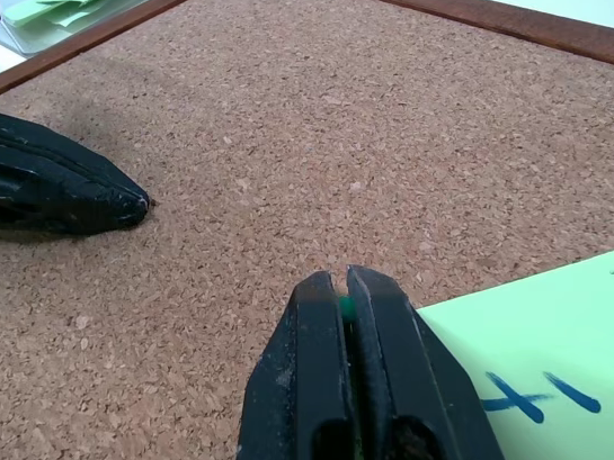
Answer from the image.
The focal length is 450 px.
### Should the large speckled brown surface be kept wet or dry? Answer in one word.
Dry

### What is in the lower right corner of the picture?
A green note with blue writing

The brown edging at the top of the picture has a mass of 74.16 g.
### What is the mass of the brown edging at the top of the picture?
The brown edging has a mass of 74.16 g.

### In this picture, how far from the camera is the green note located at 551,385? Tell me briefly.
Approximately 0.088 m.

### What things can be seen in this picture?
Cork board, green notes, black gripper fingers, clear container

